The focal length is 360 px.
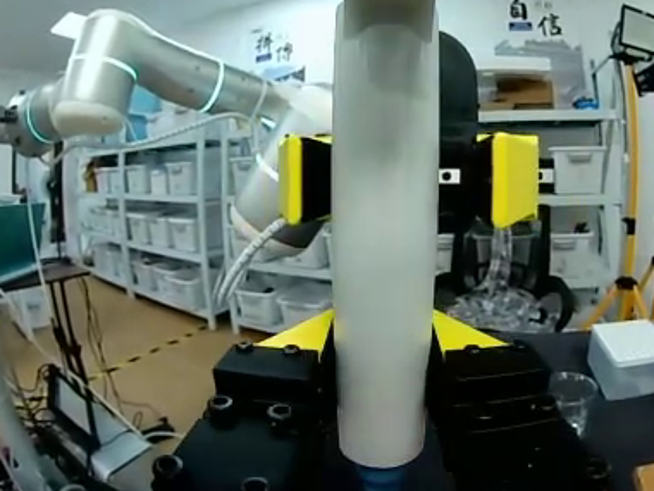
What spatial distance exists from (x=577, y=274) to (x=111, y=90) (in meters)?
1.883

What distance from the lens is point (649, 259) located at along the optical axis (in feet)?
5.242

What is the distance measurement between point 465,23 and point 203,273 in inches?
97.28

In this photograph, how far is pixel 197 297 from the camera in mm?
2584

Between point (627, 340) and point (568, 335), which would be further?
point (568, 335)

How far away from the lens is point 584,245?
55.01 inches

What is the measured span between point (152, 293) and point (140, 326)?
0.471m

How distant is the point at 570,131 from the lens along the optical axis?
66.92 inches

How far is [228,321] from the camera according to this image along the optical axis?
2.691 meters

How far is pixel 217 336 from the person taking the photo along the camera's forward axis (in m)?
2.413

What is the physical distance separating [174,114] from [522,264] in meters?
2.474

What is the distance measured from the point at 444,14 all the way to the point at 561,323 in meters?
2.033

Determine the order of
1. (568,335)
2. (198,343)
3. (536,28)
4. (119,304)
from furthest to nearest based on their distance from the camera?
(119,304) > (198,343) > (536,28) > (568,335)

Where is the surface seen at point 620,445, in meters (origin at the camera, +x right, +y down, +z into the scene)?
(0.299, 0.244, 0.257)

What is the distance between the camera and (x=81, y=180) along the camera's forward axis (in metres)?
3.496

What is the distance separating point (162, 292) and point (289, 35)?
2.308m

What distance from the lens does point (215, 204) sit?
2.603 metres

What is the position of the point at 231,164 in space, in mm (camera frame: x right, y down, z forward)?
(-643, -514, 2315)

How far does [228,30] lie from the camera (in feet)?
9.149

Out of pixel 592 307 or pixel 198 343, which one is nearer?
pixel 592 307

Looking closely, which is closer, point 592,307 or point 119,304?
point 592,307

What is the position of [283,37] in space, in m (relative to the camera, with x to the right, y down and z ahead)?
(-0.401, -1.621, 2.535)

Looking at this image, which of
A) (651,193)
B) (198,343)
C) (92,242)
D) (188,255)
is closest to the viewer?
(651,193)
